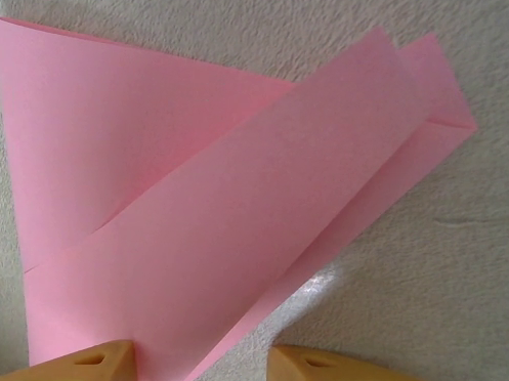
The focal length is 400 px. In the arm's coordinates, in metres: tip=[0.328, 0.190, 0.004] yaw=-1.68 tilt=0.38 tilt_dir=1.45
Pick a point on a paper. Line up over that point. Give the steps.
Paper: at (188, 224)
Spot straight below the gripper: (212, 351)
Gap right in the picture ~ -0.005 m
Gap up in the picture ~ 0.034 m
Picture right, in the arm's axes = (cos(yaw), sin(yaw)) = (cos(-1.68), sin(-1.68)) = (-0.109, -0.994)
Picture up, in the arm's axes = (-sin(yaw), cos(yaw)) = (0.994, -0.109)
Move = gap right * picture right + gap up * picture up = -0.005 * (-0.109, -0.994) + 0.034 * (0.994, -0.109) = (0.034, 0.001) m
Target = tip + move = (0.328, 0.190) + (0.034, 0.001) = (0.362, 0.191) m
Distance to move = sqrt(0.034**2 + 0.001**2) = 0.034 m
Lined up before the move (within 0.02 m)? 0.034 >= 0.02, so no
